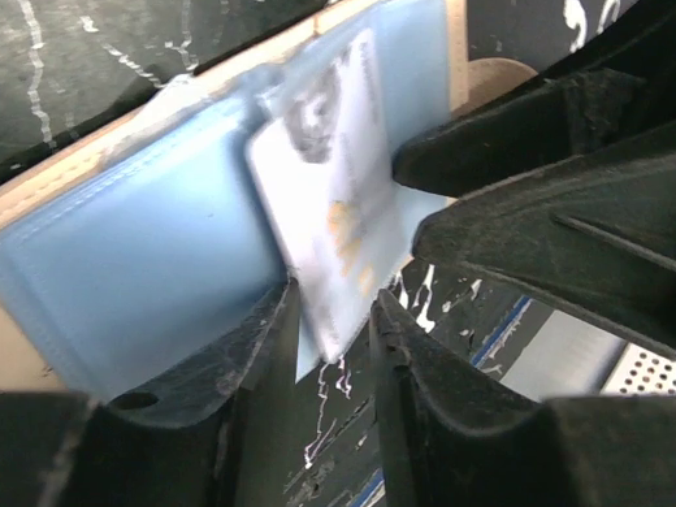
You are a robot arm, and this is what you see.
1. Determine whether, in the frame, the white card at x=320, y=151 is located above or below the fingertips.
In the frame, the white card at x=320, y=151 is above the fingertips.
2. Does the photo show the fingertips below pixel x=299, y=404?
No.
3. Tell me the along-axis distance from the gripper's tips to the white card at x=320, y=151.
Roughly 2.4cm ahead of the tips.
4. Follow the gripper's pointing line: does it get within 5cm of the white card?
yes
